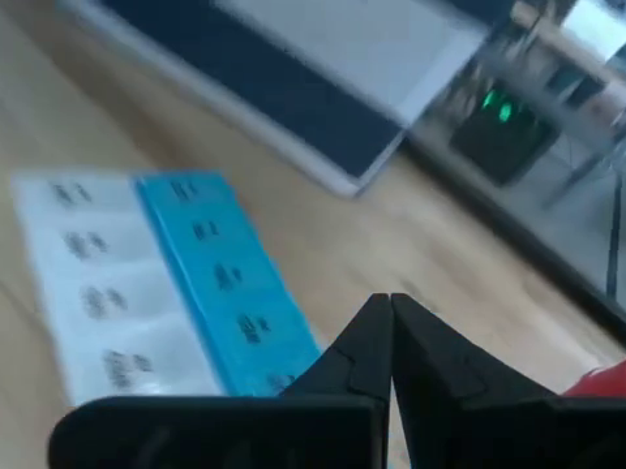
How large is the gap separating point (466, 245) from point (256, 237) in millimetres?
191

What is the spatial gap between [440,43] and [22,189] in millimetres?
216

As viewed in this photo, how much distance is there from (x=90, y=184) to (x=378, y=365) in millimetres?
209

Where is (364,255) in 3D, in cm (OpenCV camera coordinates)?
(3.5, 1.4, 28.1)

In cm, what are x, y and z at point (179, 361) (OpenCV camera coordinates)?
(-5.6, 5.4, 18.4)

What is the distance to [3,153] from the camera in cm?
22.0

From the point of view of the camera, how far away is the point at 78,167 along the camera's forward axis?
23.2cm

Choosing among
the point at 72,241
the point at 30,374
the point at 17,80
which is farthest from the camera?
the point at 17,80

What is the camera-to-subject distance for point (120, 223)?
21.9cm

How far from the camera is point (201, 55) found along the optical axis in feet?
0.978

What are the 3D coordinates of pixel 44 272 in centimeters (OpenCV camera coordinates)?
(-11.2, 1.6, 18.7)

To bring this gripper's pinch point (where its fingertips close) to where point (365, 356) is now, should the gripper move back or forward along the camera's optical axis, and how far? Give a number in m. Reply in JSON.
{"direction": "back", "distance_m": 0.038}

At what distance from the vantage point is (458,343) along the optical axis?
7.3cm

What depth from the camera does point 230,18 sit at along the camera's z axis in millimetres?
268

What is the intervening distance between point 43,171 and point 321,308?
15.7 centimetres

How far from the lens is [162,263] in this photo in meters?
0.213

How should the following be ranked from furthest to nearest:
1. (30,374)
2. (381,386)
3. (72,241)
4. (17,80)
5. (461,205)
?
(461,205)
(17,80)
(72,241)
(30,374)
(381,386)

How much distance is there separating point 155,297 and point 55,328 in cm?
4.0

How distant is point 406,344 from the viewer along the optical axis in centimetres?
8.0

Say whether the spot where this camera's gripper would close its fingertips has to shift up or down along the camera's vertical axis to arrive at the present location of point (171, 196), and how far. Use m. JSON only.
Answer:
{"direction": "up", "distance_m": 0.040}

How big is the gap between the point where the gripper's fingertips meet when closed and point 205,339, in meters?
0.113

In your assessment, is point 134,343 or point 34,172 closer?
point 134,343

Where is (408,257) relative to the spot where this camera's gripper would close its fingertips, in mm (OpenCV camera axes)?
(50, -3, 194)

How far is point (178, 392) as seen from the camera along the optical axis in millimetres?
174

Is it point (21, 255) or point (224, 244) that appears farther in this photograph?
point (224, 244)

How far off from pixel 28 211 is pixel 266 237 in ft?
0.378

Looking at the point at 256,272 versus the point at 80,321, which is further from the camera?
the point at 256,272
